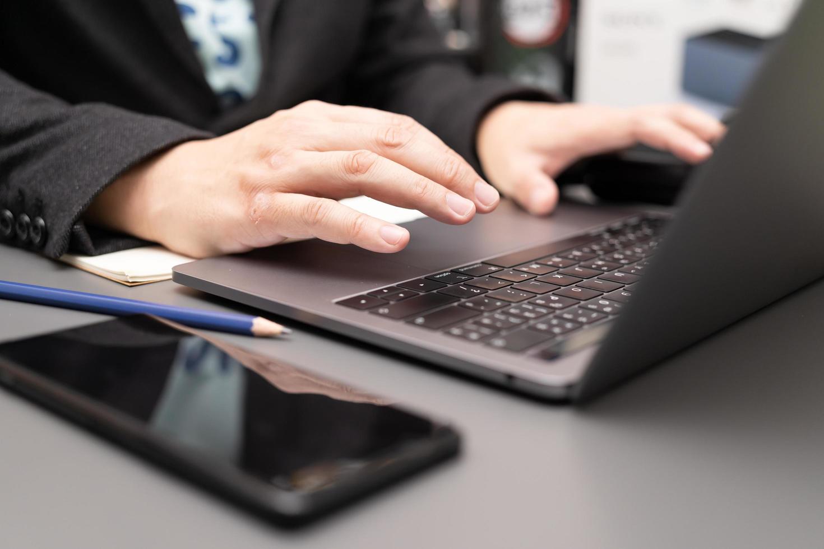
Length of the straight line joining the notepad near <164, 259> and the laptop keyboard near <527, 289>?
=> Around 18.4 centimetres
